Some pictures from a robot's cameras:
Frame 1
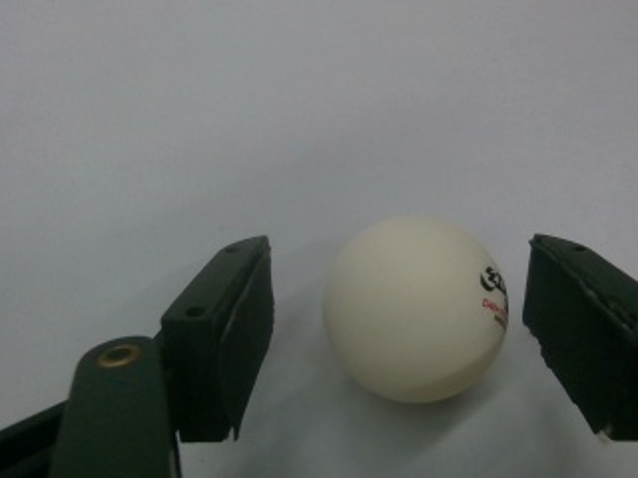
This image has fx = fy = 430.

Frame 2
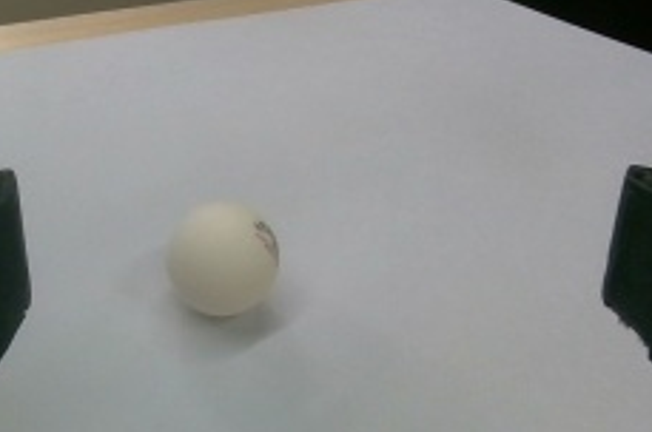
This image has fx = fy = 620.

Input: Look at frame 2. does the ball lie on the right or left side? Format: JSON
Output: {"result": "left"}
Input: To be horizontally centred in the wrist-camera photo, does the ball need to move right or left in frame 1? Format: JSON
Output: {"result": "left"}
